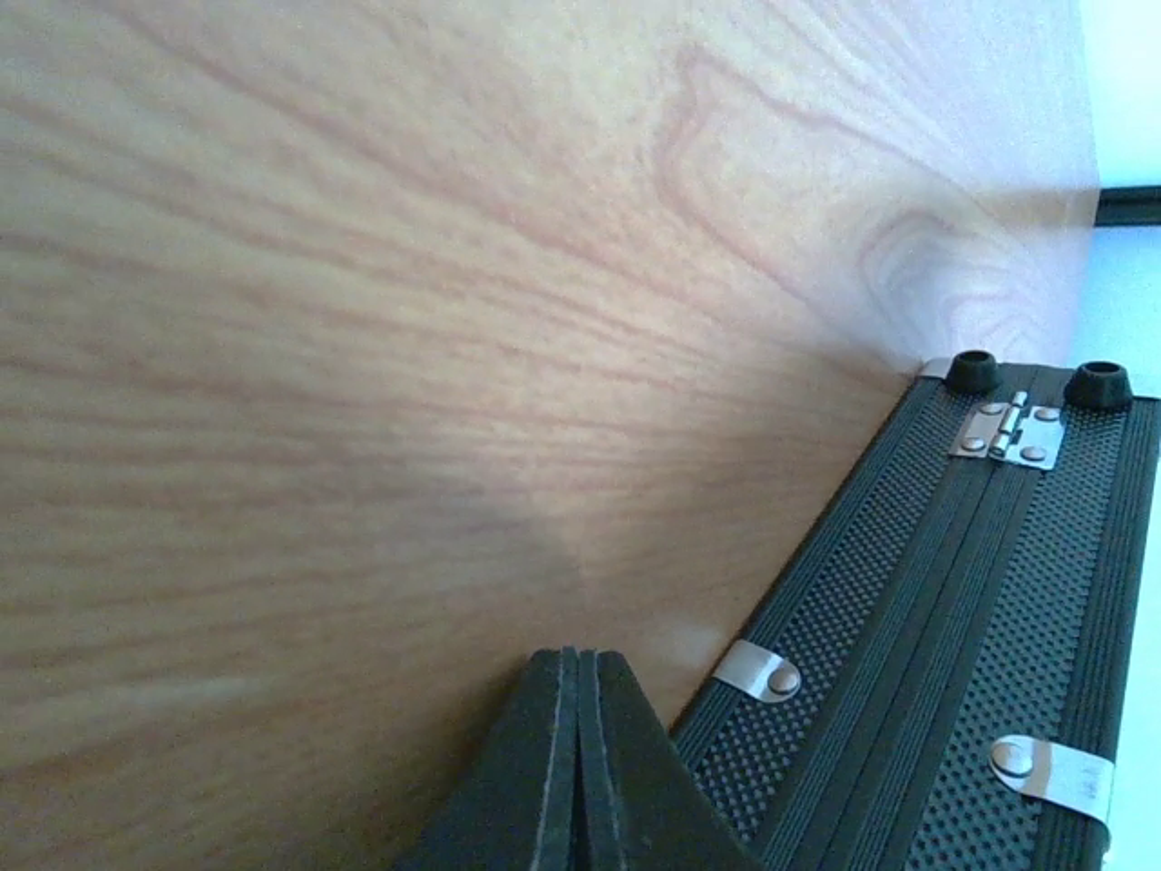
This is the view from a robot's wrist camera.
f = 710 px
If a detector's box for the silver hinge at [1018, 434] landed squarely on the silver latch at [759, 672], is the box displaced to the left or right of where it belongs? left
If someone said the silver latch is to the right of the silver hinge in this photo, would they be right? no
